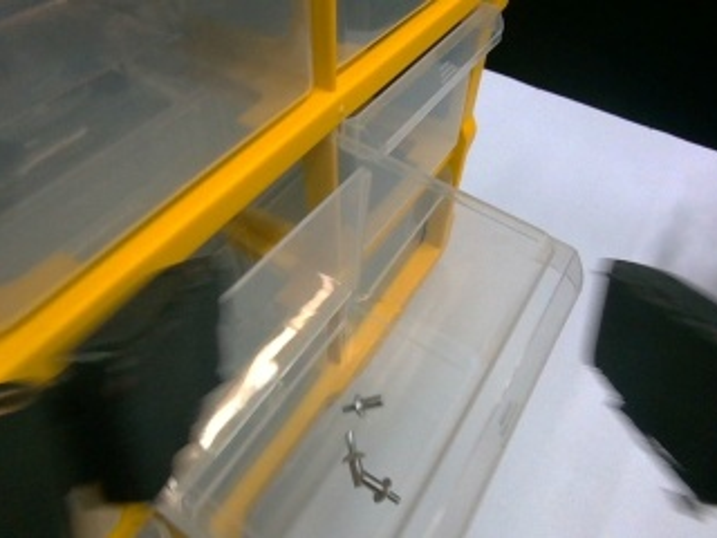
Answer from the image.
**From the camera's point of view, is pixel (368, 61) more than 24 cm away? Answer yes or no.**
no

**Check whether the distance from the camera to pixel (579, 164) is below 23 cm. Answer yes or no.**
no

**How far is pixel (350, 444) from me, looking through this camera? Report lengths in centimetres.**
Close to 29.8 cm.

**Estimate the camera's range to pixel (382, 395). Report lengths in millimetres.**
About 318 mm.

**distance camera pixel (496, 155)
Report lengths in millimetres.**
Maybe 473 mm.

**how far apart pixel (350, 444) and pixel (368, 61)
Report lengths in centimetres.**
Close to 22.2 cm.

